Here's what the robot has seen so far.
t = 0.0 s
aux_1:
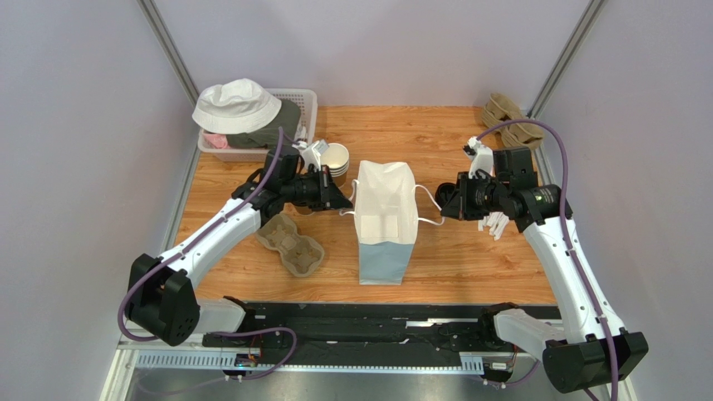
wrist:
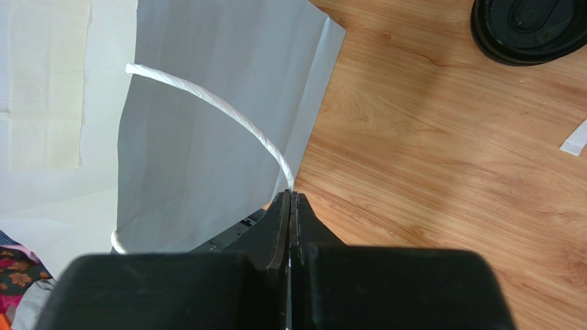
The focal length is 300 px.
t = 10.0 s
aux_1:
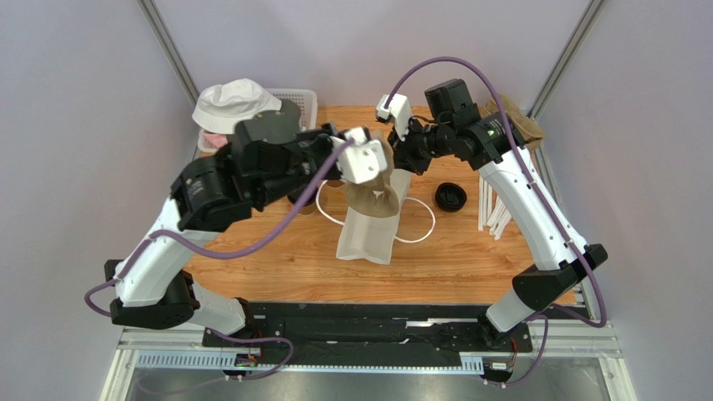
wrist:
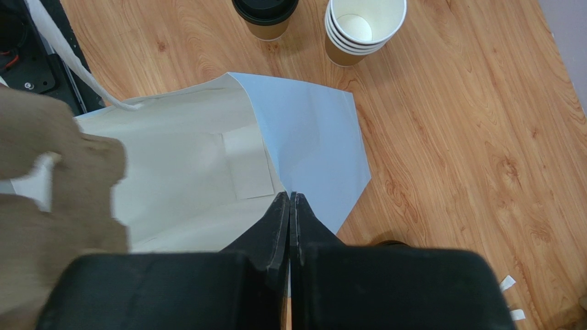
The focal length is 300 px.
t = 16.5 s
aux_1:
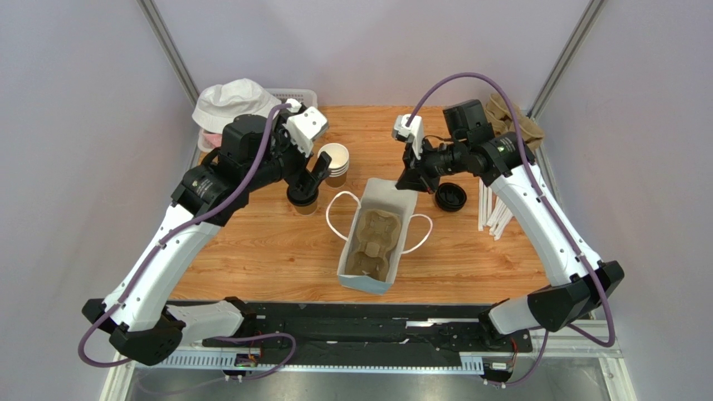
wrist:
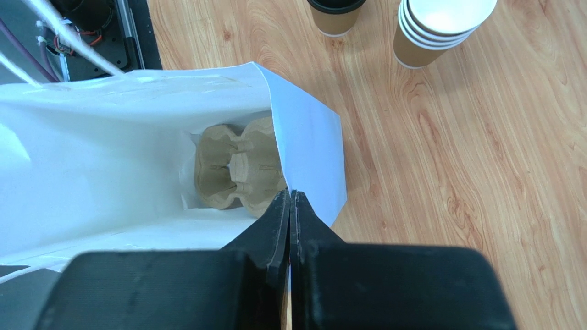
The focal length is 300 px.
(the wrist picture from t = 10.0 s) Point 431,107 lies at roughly 0.472 meters from the camera.
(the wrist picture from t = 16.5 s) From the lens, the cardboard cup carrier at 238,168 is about 0.383 meters away.
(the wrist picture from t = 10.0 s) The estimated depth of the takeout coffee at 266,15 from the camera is 0.367 meters.
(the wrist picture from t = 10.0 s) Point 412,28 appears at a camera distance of 0.471 meters.
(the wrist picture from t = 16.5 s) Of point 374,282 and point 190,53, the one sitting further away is point 190,53.
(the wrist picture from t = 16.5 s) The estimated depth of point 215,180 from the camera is 0.395 meters.
